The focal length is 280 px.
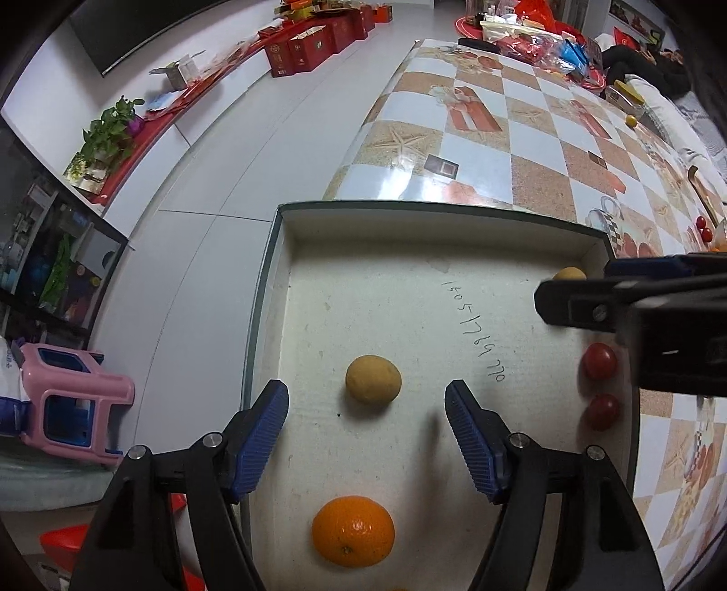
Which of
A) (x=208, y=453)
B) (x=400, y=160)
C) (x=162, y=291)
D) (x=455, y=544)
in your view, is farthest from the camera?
(x=162, y=291)

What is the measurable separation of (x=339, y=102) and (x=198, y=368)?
135.4cm

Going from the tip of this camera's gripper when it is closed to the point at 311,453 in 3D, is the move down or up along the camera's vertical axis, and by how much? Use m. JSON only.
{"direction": "down", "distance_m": 0.040}

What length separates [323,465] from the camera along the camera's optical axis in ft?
0.426

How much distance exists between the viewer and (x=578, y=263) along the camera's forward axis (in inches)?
6.25

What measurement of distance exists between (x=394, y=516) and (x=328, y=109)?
1497mm

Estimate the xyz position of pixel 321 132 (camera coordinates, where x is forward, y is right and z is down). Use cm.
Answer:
(105.3, -20.0, -79.1)

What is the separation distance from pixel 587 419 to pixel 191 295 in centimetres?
104.0

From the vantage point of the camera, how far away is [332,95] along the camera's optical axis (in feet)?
3.843

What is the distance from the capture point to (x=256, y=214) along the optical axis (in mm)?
920

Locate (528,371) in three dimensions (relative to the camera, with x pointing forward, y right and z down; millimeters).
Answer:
(138, 92, 34)

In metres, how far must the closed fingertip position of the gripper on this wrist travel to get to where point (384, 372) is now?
0.013

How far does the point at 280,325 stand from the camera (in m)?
0.153

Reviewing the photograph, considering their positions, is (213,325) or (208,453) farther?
(213,325)

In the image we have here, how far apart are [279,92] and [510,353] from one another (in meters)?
1.806

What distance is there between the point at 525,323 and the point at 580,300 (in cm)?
7.0

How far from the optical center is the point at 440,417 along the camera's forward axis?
0.440 feet

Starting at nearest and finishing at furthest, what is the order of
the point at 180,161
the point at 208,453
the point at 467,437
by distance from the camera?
the point at 208,453 < the point at 467,437 < the point at 180,161

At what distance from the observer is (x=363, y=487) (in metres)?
0.125

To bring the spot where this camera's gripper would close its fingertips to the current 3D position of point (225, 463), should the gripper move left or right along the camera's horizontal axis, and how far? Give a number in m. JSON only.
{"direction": "left", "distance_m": 0.042}

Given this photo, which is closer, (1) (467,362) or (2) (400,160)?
(1) (467,362)

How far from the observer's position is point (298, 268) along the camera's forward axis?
6.52 inches

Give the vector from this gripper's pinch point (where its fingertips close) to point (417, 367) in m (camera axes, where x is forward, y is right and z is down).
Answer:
(0.013, 0.027, -0.005)

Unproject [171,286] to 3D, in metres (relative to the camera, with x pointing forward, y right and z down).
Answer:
(0.861, -0.725, -0.091)

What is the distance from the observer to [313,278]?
16.3 cm

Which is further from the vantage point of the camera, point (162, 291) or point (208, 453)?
point (162, 291)

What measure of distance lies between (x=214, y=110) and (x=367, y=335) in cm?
163.1
